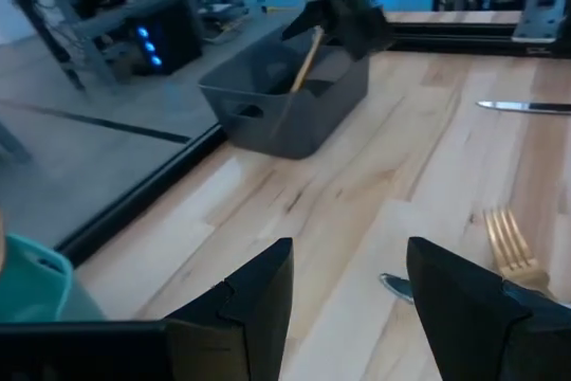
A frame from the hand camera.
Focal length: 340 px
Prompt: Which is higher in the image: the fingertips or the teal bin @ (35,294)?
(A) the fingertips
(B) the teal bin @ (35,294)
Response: A

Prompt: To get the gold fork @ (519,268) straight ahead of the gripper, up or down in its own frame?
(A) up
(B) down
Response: B

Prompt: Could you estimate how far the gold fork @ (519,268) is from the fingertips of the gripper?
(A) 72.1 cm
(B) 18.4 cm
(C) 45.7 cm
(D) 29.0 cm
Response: B

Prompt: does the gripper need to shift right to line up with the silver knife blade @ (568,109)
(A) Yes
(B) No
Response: A

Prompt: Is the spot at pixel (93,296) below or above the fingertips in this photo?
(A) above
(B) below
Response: B

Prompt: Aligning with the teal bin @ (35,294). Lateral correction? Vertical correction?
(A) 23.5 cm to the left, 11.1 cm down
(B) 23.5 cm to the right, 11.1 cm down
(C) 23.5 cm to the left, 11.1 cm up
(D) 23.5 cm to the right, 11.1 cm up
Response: A

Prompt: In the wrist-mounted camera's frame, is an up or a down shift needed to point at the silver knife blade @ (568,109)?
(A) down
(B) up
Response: B

